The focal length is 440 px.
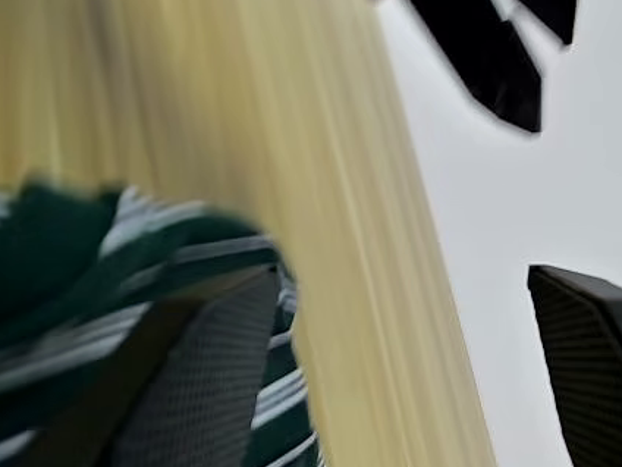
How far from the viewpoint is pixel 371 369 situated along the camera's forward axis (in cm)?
38.7

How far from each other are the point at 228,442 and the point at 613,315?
2.60 inches

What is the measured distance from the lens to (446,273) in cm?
64.2

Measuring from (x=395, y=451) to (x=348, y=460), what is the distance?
8.7 cm

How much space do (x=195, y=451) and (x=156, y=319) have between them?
2.1 cm

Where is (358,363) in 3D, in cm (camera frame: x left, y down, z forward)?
(-4.0, 10.9, 36.9)

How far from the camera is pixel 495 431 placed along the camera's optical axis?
59.0 cm

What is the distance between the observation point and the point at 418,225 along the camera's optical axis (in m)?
0.602

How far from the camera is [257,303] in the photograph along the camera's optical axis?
9.3cm

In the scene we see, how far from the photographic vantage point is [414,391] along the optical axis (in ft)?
1.463

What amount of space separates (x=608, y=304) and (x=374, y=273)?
38.8 centimetres

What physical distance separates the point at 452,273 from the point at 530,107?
0.485 m

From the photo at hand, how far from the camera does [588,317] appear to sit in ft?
0.217

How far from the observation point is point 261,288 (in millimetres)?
95

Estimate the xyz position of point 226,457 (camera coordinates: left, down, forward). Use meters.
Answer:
(0.014, 0.038, 0.078)

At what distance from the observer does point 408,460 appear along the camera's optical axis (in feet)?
1.296

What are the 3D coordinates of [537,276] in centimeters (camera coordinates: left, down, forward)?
(-4.8, 0.9, 8.9)
